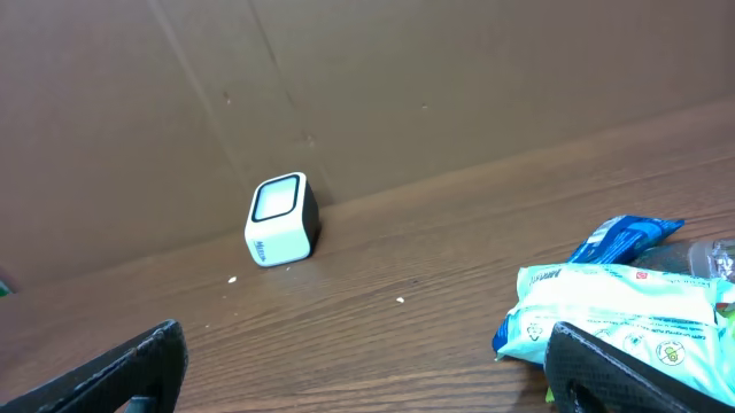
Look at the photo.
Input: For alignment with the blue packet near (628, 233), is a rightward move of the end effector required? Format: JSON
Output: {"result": true}
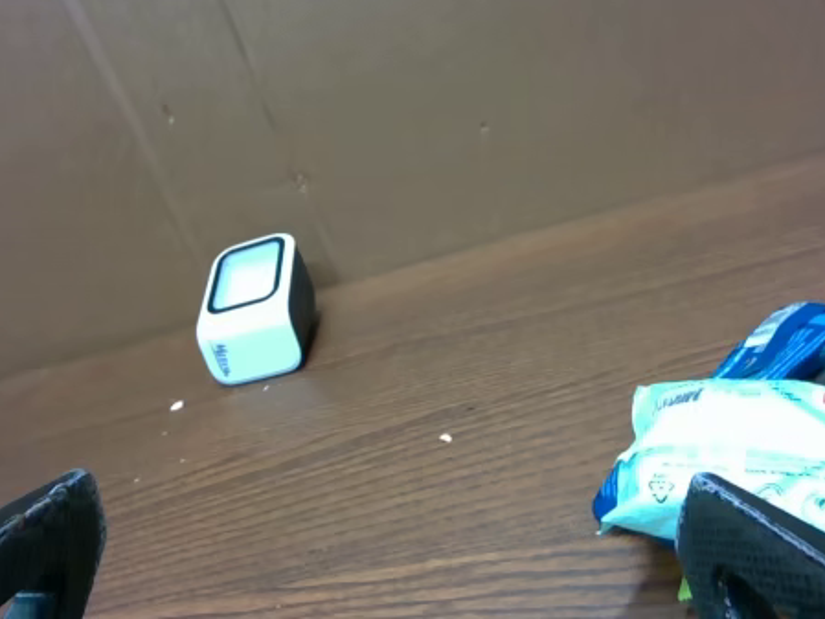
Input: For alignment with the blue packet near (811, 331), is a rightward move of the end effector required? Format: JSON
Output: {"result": true}
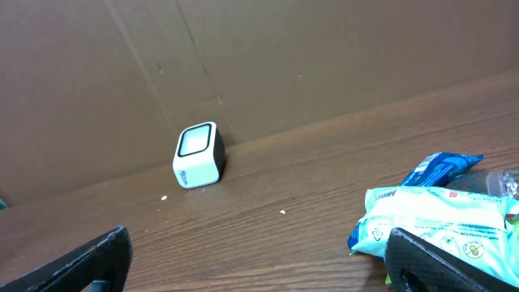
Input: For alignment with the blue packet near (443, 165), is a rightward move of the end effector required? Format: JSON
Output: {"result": true}
